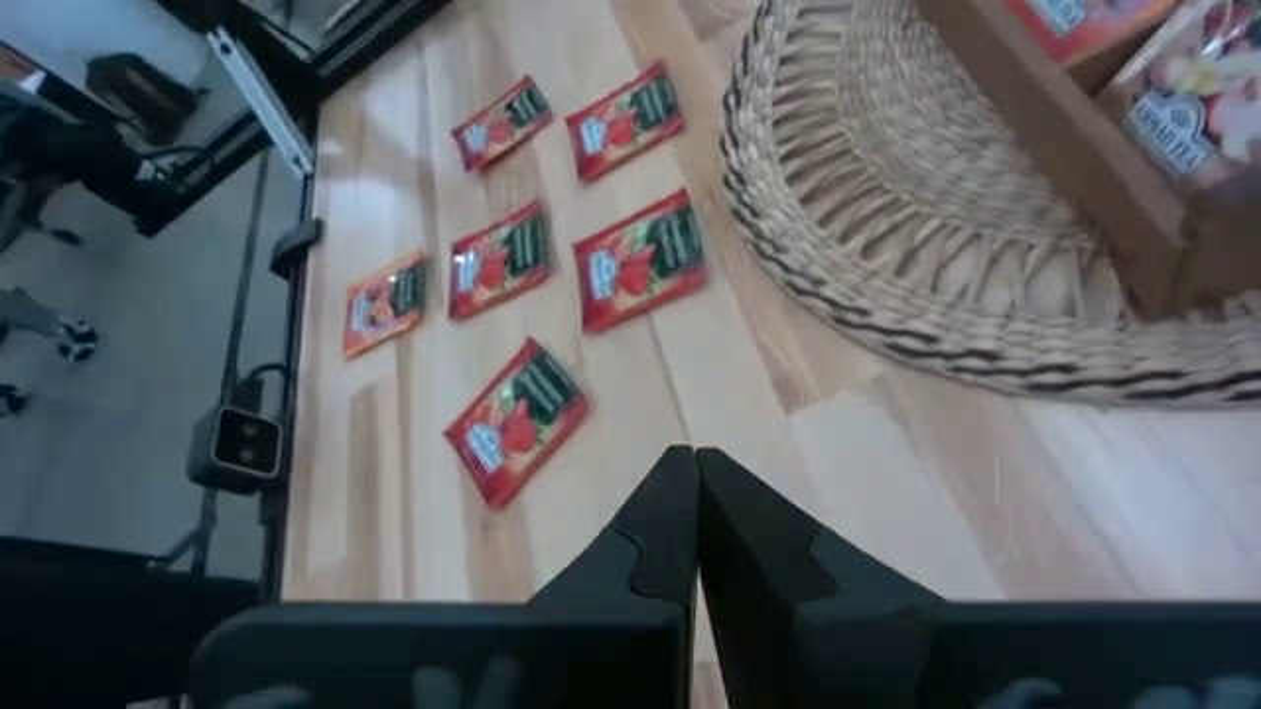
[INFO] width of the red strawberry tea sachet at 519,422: 3 in
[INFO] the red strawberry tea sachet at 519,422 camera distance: 13 in
